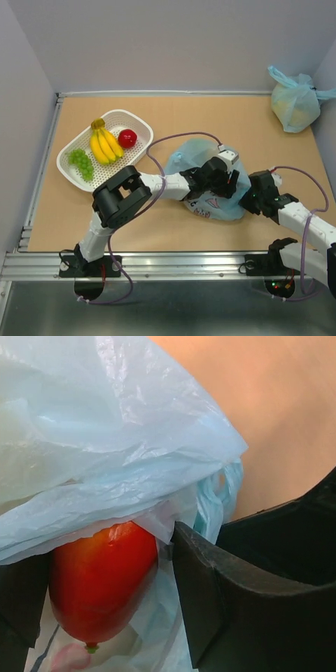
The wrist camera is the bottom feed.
grip width for the orange-red fruit at pixel (x=103, y=581) = 4.7 centimeters.
the orange-red fruit at pixel (x=103, y=581) distance to camera = 11.5 centimeters.
